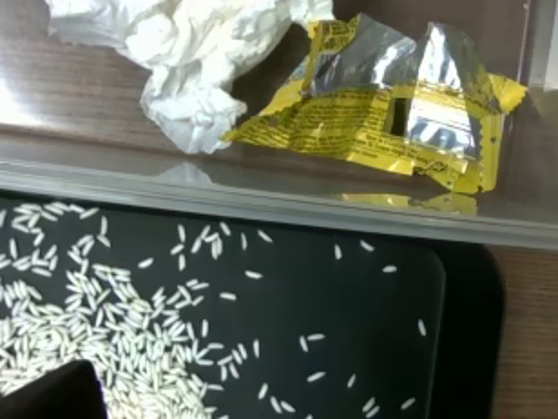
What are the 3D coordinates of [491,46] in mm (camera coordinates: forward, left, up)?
(227, -87, 67)

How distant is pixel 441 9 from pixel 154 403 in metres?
0.188

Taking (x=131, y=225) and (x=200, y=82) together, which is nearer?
(x=200, y=82)

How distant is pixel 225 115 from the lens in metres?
0.198

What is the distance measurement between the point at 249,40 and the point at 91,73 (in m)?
0.068

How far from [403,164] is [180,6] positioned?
9.5 cm

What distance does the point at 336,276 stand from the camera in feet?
0.765

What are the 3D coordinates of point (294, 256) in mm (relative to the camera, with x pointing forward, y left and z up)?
(232, -7, -18)

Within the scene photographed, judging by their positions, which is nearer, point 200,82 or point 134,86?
point 200,82

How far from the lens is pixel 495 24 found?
0.227m

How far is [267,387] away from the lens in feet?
0.771

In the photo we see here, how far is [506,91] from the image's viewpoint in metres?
0.219

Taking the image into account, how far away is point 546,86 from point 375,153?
0.072 meters

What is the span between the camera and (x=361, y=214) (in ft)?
0.449

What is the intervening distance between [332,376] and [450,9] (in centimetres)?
15.4

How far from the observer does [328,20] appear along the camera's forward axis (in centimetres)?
18.7

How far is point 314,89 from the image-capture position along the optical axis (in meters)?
0.189

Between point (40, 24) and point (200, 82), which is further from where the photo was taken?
point (40, 24)

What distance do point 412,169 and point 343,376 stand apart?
8.6 cm

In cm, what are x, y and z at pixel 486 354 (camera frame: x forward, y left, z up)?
(23.6, -8.6, -6.1)

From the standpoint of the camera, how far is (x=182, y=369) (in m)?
0.234
